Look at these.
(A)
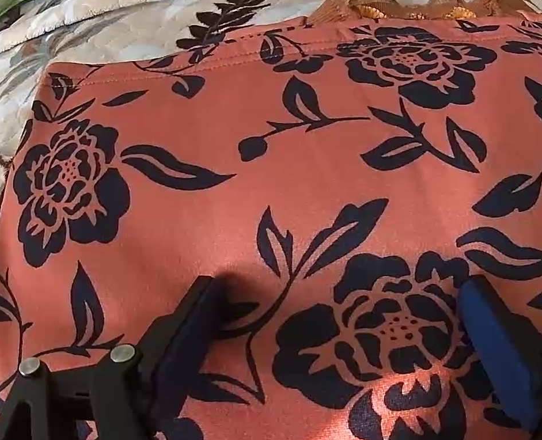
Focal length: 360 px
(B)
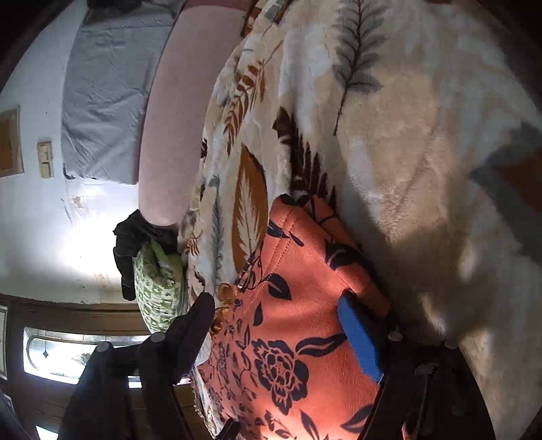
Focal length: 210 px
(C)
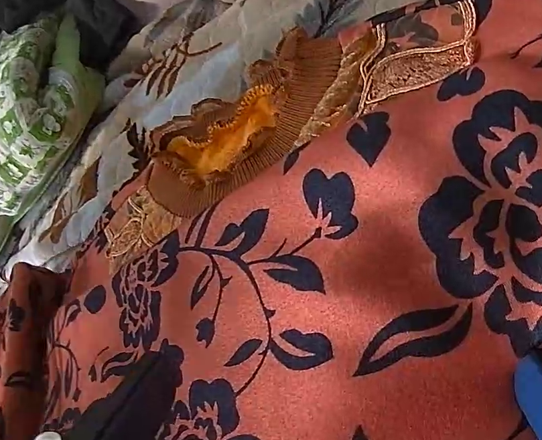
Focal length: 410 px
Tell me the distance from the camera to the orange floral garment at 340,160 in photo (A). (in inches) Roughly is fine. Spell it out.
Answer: Five inches
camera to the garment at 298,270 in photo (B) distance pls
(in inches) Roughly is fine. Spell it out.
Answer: Five inches
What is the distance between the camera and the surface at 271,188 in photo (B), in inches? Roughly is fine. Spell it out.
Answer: Eight inches
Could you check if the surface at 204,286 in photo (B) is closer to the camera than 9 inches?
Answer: No
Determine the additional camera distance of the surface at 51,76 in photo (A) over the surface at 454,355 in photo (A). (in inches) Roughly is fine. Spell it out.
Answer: Four inches
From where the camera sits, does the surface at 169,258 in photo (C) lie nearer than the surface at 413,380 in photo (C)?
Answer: No
